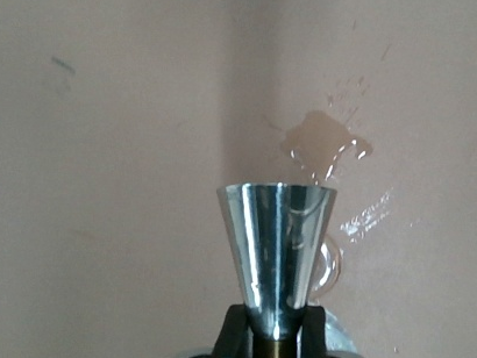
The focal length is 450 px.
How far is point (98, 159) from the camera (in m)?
0.36
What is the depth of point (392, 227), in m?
0.37
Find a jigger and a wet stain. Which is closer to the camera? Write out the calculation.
Jigger: pixel (276, 251), depth ≈ 14.5 cm
Wet stain: pixel (324, 143), depth ≈ 35.2 cm
Compare the depths: 14.5 < 35.2
Closer to the camera: jigger
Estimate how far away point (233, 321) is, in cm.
14.8
